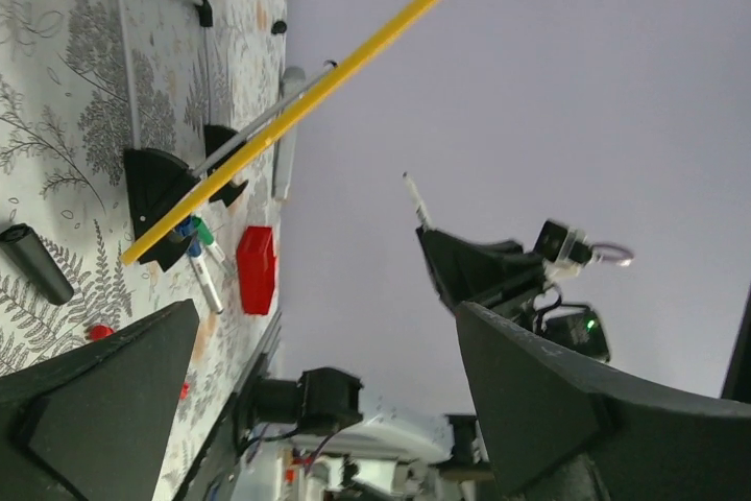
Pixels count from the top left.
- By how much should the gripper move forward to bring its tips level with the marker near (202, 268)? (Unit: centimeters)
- Estimated 15.5 centimeters.
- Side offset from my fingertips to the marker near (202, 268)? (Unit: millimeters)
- 106 millimeters to the left, roughly.
